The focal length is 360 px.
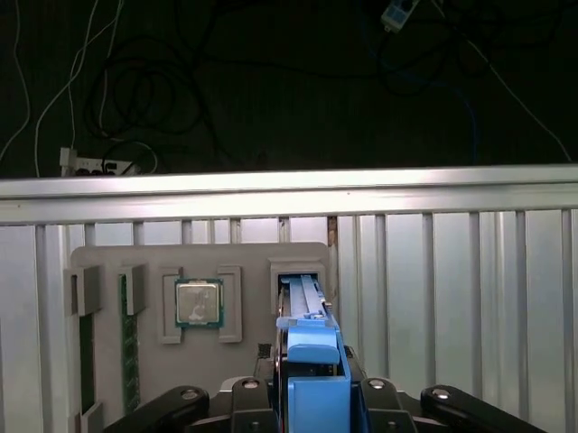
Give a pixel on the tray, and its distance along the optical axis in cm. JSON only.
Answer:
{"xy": [245, 257], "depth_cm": 28.6}

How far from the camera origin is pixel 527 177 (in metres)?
0.30

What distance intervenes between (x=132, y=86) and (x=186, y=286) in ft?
3.44

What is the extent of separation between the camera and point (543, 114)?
1138 millimetres

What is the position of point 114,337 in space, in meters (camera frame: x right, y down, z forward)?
(-0.140, 0.094, 0.284)

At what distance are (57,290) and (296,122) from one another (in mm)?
927

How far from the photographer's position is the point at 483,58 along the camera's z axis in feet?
3.70

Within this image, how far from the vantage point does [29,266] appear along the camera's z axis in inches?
11.37

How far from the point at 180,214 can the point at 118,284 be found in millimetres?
71

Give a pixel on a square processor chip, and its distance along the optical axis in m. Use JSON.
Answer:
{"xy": [197, 302], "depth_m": 0.273}

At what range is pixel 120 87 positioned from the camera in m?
1.11

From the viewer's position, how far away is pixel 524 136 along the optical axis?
1.14 metres

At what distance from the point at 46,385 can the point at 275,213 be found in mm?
237

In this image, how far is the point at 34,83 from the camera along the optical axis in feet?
3.66

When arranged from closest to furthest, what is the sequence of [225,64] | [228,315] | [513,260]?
[228,315]
[513,260]
[225,64]

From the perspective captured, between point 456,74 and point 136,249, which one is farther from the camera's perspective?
point 456,74

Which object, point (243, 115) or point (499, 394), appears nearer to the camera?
point (499, 394)

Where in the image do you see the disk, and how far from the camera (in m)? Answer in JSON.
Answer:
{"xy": [306, 308], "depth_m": 0.173}

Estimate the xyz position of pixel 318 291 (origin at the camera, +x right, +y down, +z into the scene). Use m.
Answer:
(0.017, 0.041, 0.209)

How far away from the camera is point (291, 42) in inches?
43.65
